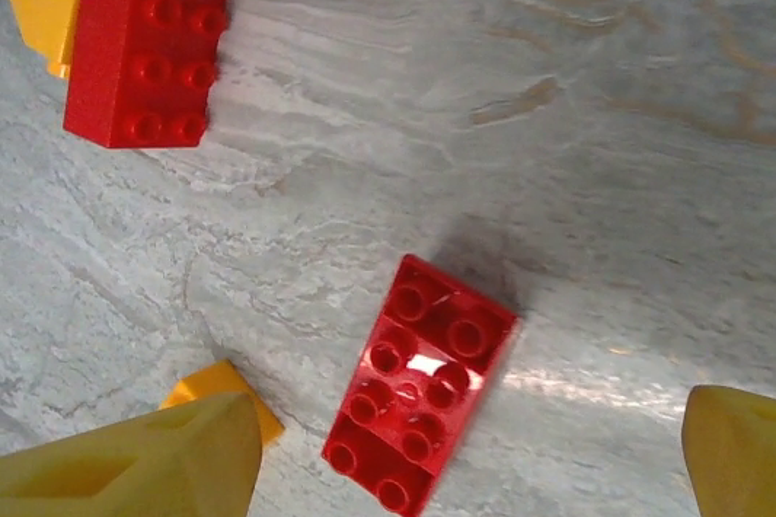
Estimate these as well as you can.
Operator: Please check if the fingers are aligned to the small red studded plastic brick at pixel x=440, y=337 within 3 centimetres. Reply YES or NO.
Robot: YES.
Operator: how much further forward from the fingertips to the small red studded plastic brick at pixel x=440, y=337
Use cm.
Robot: 4.0
